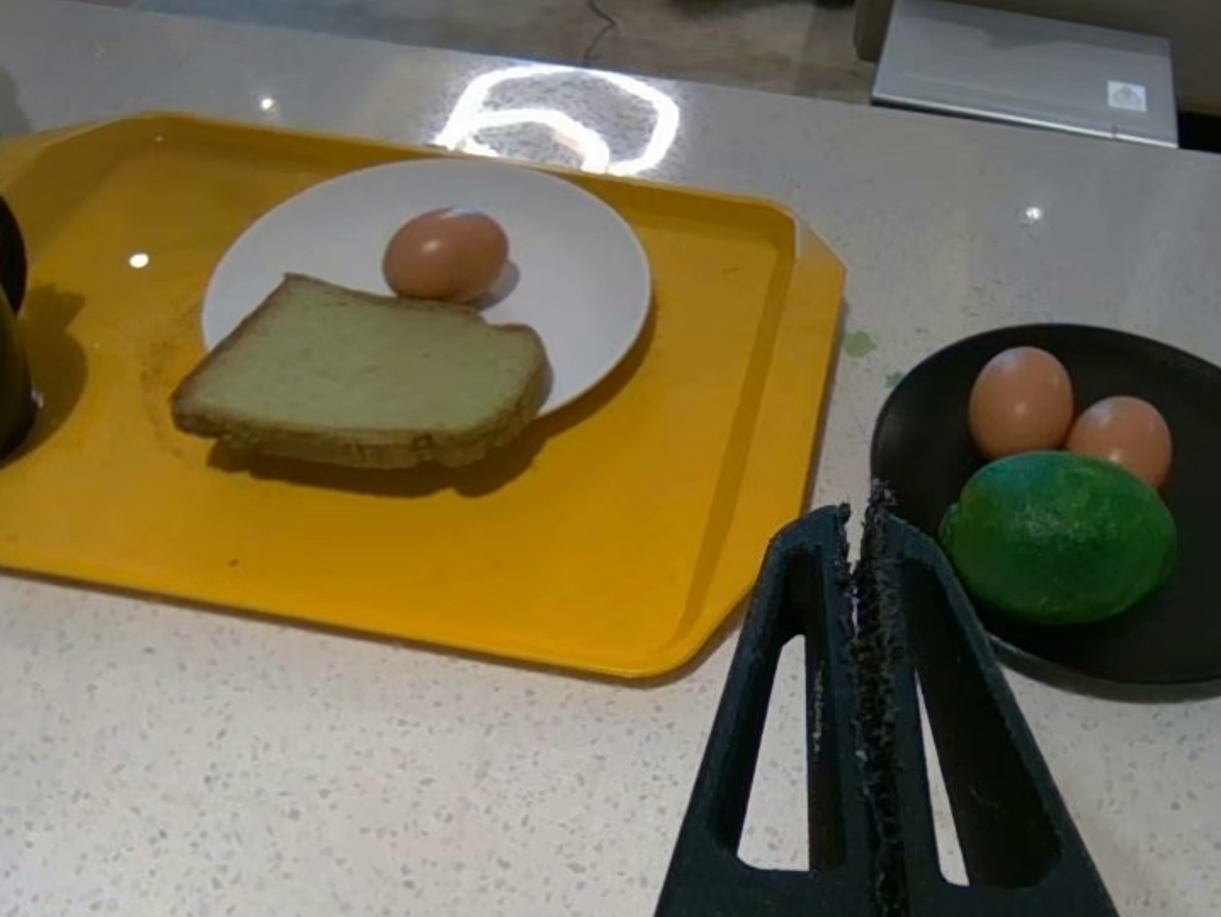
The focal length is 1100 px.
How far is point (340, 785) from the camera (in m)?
0.382
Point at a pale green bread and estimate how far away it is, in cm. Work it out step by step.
Position in the image: (357, 380)
Edge pixels: (211, 351), (535, 412)
Size in pixels = √((535 - 211)² + (412 - 351)²) = 330 px
True size ≈ 13.9 cm
Distance = focal length · true size / size in pixels = 1100 · 13.9 / 330 = 46.3 cm
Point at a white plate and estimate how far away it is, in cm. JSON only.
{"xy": [577, 295], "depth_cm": 51.6}
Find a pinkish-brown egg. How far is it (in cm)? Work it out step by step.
Position in the image: (1121, 434)
Edge pixels: (1082, 414), (1171, 455)
Size in pixels = √((1171 - 1082)² + (455 - 414)²) = 98 px
True size ≈ 3.8 cm
Distance = focal length · true size / size in pixels = 1100 · 3.8 / 98 = 42.7 cm
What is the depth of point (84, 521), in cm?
44.1
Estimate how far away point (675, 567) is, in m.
0.442
